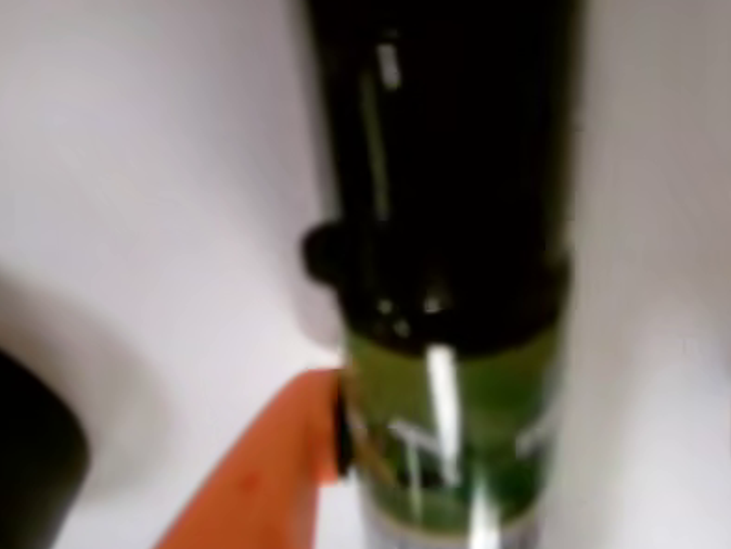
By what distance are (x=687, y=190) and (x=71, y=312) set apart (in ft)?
0.213

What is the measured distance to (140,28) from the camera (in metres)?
0.052

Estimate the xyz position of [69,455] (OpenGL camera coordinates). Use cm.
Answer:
(-3.6, -2.2, -8.3)

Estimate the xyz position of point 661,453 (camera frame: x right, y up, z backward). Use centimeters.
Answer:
(3.9, -2.3, -8.2)

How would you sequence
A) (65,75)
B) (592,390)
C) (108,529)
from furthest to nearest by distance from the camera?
(108,529) → (592,390) → (65,75)

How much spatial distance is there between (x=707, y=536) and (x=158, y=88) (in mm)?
96

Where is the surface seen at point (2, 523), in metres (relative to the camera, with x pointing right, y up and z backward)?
(-0.038, -0.026, -0.072)

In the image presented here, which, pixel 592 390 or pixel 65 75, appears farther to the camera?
pixel 592 390

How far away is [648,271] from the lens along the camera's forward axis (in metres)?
0.063

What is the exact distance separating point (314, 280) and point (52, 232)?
0.086 ft

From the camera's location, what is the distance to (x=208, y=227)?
0.063 metres

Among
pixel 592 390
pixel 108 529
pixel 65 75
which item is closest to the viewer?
pixel 65 75

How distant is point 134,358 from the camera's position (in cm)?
7.6

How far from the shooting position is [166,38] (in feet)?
0.171

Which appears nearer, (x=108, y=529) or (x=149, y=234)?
(x=149, y=234)

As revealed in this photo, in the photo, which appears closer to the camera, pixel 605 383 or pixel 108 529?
pixel 605 383

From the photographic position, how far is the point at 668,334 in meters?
0.068

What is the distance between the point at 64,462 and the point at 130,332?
21 millimetres

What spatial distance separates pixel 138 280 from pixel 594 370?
0.052m

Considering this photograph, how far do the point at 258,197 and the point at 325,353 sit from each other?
0.021 meters

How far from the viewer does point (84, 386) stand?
0.080 meters

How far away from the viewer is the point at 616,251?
0.062 meters

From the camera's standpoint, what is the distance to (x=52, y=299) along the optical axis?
7.1 centimetres
